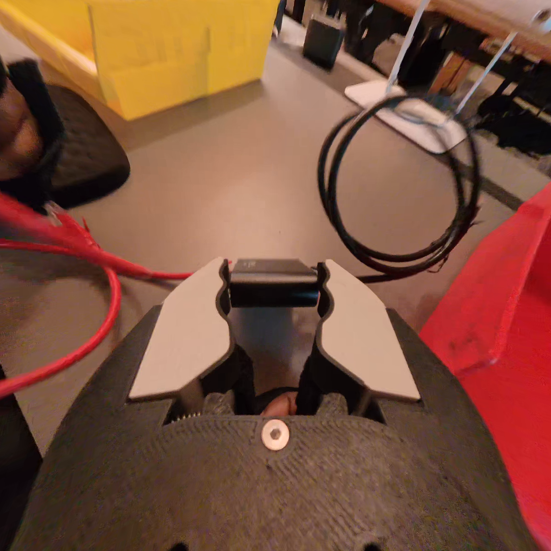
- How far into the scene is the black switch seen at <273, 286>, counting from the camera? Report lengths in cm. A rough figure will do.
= 12
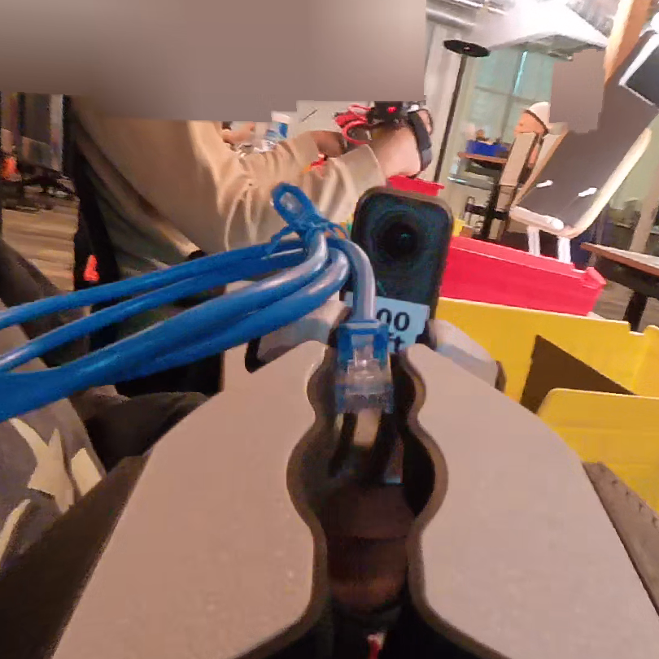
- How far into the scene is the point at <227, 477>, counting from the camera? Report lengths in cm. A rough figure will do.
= 9
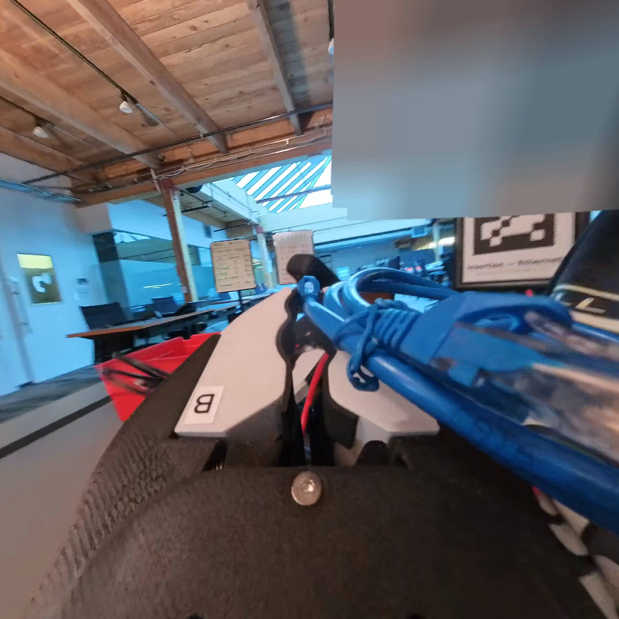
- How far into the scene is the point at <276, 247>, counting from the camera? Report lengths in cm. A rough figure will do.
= 161
